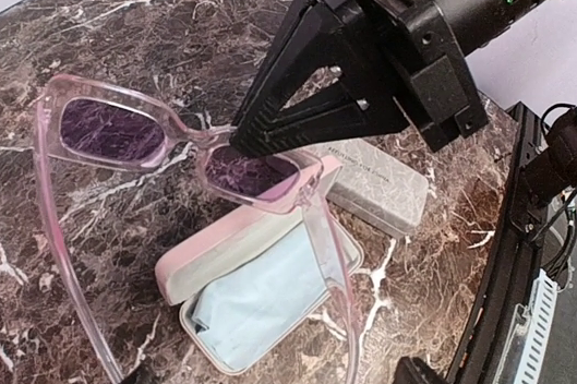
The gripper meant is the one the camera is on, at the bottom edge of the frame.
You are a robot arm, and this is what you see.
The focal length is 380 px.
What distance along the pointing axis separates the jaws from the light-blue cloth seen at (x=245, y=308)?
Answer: 159 mm
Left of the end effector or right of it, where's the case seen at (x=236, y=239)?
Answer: Left
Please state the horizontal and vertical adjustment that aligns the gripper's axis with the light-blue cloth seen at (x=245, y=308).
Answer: 24 mm left; 120 mm down
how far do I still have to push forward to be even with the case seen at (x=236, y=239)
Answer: 150 mm
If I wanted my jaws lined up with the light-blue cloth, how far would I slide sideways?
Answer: 24 mm left
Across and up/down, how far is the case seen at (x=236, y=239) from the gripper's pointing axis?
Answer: 27 mm left; 49 mm down
